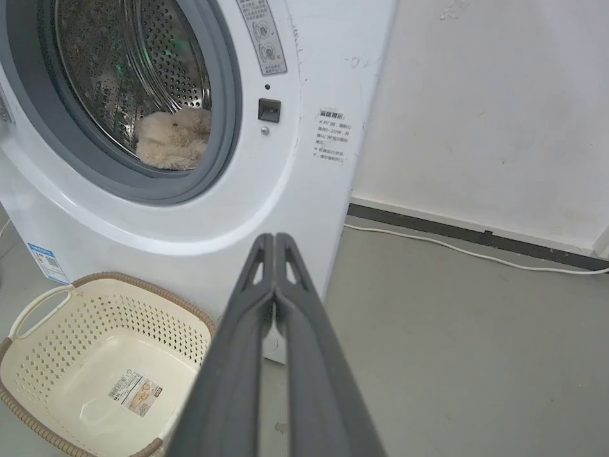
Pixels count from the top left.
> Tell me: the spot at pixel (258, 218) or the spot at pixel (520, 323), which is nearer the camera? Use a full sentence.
Of the spot at pixel (258, 218) and the spot at pixel (520, 323), the lower depth value goes to the spot at pixel (258, 218).
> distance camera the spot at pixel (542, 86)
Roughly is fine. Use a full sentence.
The spot at pixel (542, 86) lies at roughly 72 cm from the camera.
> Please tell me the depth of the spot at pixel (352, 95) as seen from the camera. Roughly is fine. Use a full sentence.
The spot at pixel (352, 95) has a depth from the camera of 30 cm.
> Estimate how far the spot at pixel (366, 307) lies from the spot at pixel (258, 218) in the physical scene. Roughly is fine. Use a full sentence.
From the spot at pixel (258, 218) to the spot at pixel (366, 307) it is 46 cm.
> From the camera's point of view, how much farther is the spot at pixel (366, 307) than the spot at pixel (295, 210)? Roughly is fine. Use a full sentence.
Seen from the camera, the spot at pixel (366, 307) lies further off than the spot at pixel (295, 210) by about 38 cm.
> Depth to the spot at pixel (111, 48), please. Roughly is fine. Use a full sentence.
The spot at pixel (111, 48) lies at roughly 51 cm from the camera.
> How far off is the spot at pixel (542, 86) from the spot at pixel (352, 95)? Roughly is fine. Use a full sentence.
The 3D distance between the spot at pixel (352, 95) and the spot at pixel (542, 86) comes to 64 cm.
